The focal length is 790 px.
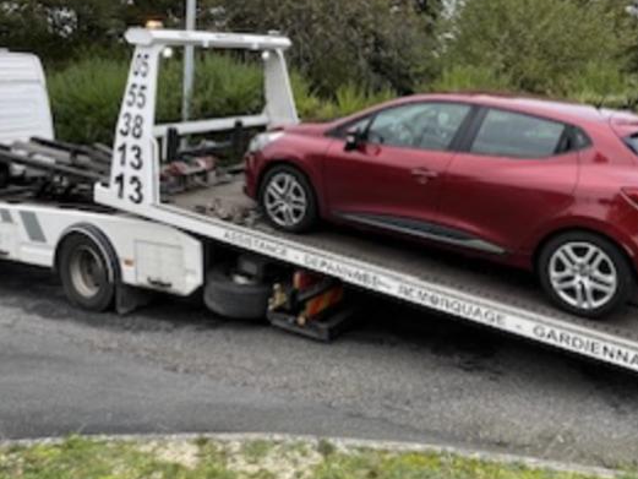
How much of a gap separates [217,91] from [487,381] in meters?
10.7

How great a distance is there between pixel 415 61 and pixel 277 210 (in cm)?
1343

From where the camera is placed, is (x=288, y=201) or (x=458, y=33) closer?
(x=288, y=201)

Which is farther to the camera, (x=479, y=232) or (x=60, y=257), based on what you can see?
(x=60, y=257)

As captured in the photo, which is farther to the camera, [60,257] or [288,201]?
[60,257]

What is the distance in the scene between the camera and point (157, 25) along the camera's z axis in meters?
6.94

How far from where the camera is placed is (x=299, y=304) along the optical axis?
6.69 metres

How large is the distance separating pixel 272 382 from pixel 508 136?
2474 mm

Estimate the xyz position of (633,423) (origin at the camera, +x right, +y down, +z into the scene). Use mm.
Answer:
(2026, 1180, 4924)

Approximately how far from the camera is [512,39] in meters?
18.9

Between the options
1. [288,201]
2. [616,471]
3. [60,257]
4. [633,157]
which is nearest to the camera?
[616,471]

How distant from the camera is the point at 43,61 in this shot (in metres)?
24.2

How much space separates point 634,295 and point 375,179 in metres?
2.14

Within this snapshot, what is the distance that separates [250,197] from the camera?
7.10 meters

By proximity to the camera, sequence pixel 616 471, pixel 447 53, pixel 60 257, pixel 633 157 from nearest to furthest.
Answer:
pixel 616 471, pixel 633 157, pixel 60 257, pixel 447 53

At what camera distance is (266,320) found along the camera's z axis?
23.3 feet

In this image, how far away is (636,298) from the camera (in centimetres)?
586

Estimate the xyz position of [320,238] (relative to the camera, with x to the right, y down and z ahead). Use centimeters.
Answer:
(2, -1, 646)

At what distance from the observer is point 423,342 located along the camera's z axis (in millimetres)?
6573

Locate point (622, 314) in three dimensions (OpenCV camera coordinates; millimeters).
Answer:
(2192, 538, 5505)

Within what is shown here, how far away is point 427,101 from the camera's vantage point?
19.8 ft

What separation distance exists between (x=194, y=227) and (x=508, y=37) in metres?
14.3

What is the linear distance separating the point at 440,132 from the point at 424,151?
0.61ft
